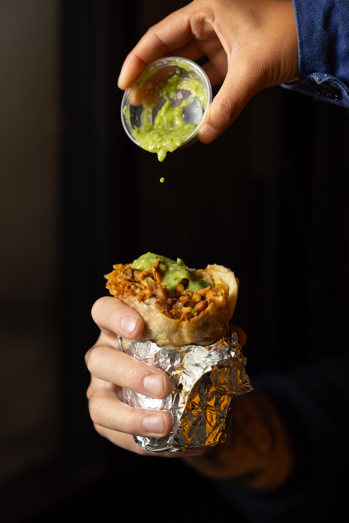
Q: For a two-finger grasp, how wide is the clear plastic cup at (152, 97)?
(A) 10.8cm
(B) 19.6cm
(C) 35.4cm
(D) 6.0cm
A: (D) 6.0cm
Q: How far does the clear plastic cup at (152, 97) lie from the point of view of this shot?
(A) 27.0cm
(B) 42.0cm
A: (A) 27.0cm
